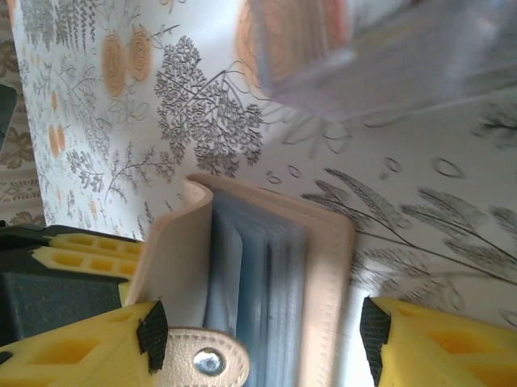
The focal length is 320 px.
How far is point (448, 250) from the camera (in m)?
0.077
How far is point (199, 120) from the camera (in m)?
0.145
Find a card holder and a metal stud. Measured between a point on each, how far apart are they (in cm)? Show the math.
Card holder: pixel (173, 270), depth ≈ 10.2 cm
Metal stud: pixel (208, 362), depth ≈ 9.8 cm
Gap in the image plane ≈ 3.1 cm
Depth gap = 10.2 - 9.8 = 0.4 cm
Distance = sqrt(gap in the image plane^2 + depth gap^2) = sqrt(3.1^2 + 0.4^2) = 3.1 cm
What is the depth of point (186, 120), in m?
0.153
